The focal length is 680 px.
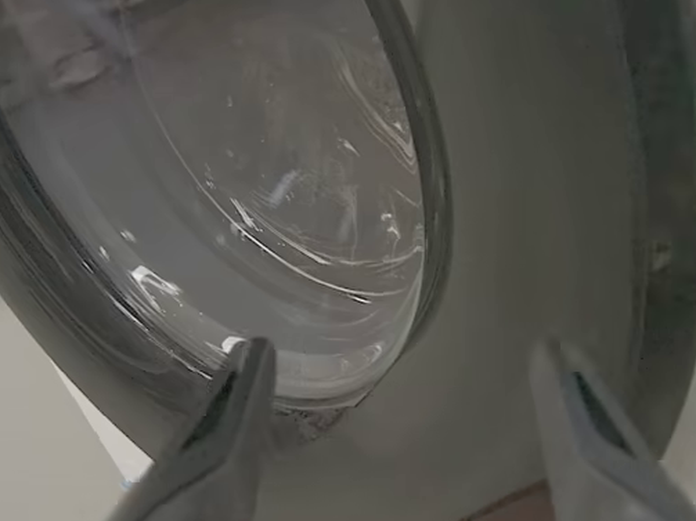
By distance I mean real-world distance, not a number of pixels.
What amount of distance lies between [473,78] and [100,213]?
0.336 m

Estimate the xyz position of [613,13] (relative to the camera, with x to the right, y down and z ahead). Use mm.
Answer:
(54, -50, 134)

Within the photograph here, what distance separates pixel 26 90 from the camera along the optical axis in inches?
16.06

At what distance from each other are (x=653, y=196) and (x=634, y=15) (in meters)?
0.041

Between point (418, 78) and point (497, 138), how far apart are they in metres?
0.026

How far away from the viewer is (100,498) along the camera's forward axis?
0.813 meters

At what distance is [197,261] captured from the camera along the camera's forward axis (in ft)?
1.403

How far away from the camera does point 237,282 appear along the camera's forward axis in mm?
415

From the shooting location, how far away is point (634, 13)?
0.132 m

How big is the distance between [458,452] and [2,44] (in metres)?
0.337

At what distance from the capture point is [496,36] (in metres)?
0.152

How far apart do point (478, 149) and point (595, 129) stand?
0.032 metres

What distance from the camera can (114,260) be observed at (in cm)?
44.0

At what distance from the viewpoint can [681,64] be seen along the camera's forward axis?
13.4 centimetres

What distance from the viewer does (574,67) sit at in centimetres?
14.4

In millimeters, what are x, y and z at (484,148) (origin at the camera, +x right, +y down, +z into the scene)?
(35, -28, 169)

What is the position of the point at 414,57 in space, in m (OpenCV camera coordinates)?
(0.017, -0.051, 0.168)
